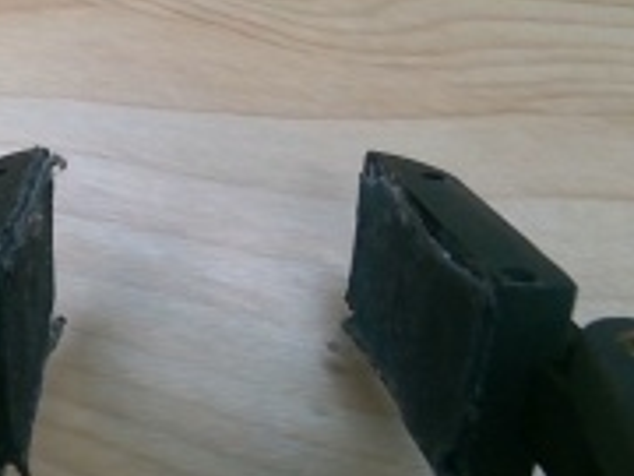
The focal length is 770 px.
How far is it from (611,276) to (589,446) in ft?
0.195

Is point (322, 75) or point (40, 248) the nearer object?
point (40, 248)

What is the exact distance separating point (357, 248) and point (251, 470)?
3.3cm

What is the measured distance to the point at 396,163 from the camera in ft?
0.317

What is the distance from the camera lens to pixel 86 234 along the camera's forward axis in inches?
4.61

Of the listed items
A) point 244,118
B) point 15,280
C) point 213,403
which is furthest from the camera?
point 244,118

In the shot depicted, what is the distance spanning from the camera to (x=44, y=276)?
0.087 m

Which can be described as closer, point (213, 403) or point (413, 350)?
point (413, 350)

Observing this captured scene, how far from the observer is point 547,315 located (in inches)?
2.91

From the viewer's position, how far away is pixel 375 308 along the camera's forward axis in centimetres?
9.8

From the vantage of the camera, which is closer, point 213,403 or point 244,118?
point 213,403

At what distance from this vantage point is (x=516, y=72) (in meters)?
0.140

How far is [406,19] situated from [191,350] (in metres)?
0.073

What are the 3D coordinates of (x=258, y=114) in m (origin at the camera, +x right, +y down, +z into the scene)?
(-0.010, -0.021, 0.131)

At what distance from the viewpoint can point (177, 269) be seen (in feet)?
0.382

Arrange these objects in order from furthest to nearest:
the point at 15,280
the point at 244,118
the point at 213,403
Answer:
1. the point at 244,118
2. the point at 213,403
3. the point at 15,280

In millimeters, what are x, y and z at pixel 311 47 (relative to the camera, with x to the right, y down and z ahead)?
(-1, -34, 138)

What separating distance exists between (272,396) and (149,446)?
0.018 metres

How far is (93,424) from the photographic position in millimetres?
105

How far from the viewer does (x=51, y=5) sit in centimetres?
13.7

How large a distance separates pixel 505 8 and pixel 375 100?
3.2 centimetres

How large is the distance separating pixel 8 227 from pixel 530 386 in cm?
5.2

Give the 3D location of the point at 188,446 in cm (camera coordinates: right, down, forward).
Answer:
(-1.8, 2.8, 10.5)
